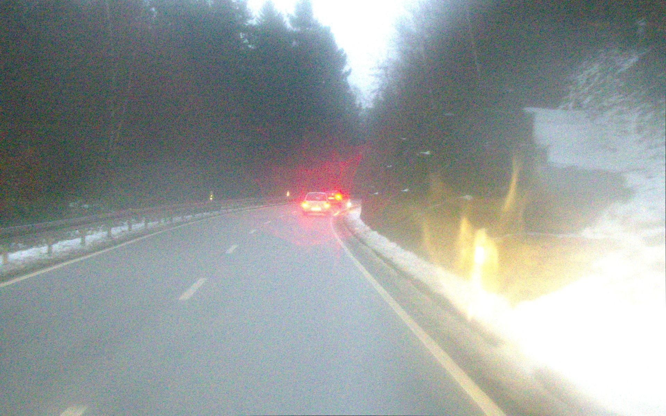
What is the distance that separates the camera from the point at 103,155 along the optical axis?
51.4 metres

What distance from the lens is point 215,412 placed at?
8299mm

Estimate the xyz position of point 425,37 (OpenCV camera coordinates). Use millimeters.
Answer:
(4399, -7639, 54989)

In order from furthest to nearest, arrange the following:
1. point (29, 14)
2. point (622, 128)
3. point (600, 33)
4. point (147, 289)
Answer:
1. point (29, 14)
2. point (600, 33)
3. point (622, 128)
4. point (147, 289)

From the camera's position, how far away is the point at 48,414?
799 cm

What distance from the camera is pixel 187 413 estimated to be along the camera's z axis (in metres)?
8.26

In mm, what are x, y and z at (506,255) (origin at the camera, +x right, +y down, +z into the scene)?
(2195, 640, 14881)

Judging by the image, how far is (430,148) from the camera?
33.8 m

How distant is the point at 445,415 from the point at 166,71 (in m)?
51.1

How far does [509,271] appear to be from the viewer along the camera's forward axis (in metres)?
14.7

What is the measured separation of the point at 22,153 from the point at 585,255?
101ft

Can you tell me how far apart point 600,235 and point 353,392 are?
5.84m

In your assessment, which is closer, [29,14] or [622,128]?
[622,128]

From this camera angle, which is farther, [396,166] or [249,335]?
[396,166]

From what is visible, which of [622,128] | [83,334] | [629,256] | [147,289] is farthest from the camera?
[622,128]

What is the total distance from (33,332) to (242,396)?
4439 mm

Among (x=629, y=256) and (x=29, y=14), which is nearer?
(x=629, y=256)

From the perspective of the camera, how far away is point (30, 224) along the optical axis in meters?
37.0

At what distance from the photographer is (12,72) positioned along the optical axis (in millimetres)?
36954

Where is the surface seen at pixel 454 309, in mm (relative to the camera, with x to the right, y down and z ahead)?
(1604, 1361, 15450)

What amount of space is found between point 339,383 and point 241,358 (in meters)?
1.57

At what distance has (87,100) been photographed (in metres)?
51.1

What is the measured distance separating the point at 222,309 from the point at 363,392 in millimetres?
5935
